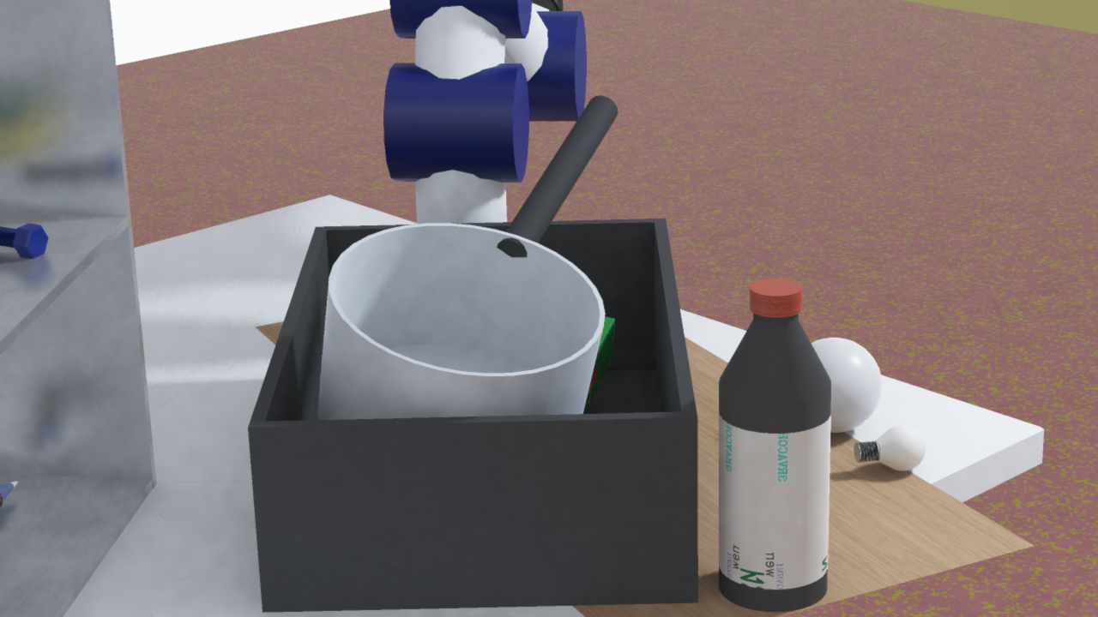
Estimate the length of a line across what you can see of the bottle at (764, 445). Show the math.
Actual size ≈ 6.4 cm
Endpoints: (719, 445), (829, 445)
Size in pixels = 829 − 719 = 110 px
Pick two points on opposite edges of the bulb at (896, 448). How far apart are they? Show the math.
Actual size ≈ 4.7 cm
Endpoints: (854, 448), (925, 448)
Size in pixels = 925 − 854 = 71 px
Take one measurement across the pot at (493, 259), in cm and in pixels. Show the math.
Actual size ≈ 14.4 cm
Endpoints: (347, 250), (574, 265)
Size in pixels = √((574 − 347)² + (265 − 250)²) = 227 px
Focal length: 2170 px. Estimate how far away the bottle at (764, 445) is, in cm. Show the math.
Distance = focal length × actual size / size in pixels = 2170 × 6.4 / 110 = 126.3 cm
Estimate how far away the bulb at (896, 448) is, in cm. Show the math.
Distance = focal length × actual size / size in pixels = 2170 × 4.7 / 71 = 143.6 cm
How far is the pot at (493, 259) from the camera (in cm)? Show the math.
Distance = focal length × actual size / size in pixels = 2170 × 14.4 / 227 = 137.7 cm
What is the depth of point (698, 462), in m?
1.487
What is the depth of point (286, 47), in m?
6.597
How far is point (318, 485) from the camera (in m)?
1.268
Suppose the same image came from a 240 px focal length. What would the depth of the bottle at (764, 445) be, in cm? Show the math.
Distance = focal length × actual size / size in pixels = 240 × 6.4 / 110 = 14.0 cm
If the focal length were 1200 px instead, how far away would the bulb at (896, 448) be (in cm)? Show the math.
Distance = focal length × actual size / size in pixels = 1200 × 4.7 / 71 = 79.4 cm
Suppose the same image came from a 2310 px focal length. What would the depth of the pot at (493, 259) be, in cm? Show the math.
Distance = focal length × actual size / size in pixels = 2310 × 14.4 / 227 = 146.5 cm
